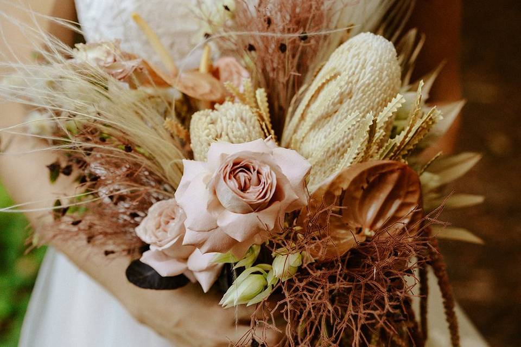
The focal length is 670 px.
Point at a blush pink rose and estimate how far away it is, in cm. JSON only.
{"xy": [240, 194], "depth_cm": 41.3}
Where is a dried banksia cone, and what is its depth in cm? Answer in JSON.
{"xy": [344, 101], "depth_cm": 49.1}
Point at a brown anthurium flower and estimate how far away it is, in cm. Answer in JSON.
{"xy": [367, 204], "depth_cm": 47.9}
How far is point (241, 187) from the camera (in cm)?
41.7
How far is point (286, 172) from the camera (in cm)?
42.7
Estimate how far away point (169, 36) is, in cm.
65.0
